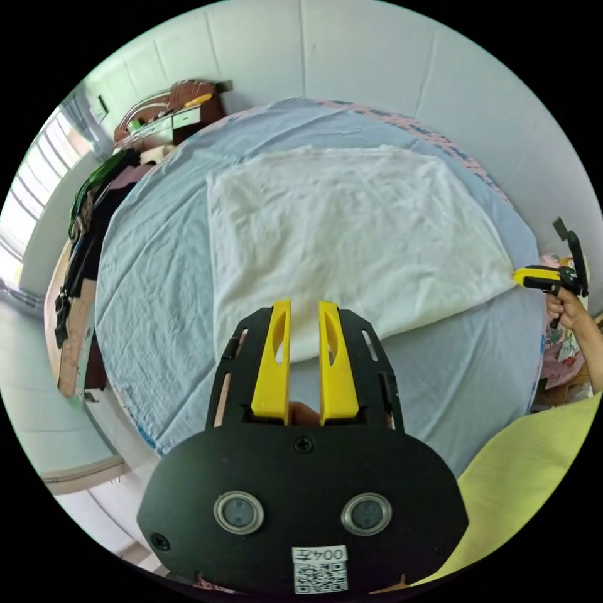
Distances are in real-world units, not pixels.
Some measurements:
Prompt: How far is the spot at (396, 191) located from the spot at (277, 224)? Use a full sentence.
Response: The distance of the spot at (396, 191) from the spot at (277, 224) is about 11.8 inches.

Prompt: Along the viewing direction, how far away is the spot at (363, 177)? Use a full sentence.
Response: The camera is separated from the spot at (363, 177) by 13.8 inches.

Prompt: Which is farther from the spot the photo was taken from, the spot at (233, 175) or the spot at (413, 255)? Use a full sentence.
Response: Of the spot at (233, 175) and the spot at (413, 255), the one with the larger depth is the spot at (233, 175).

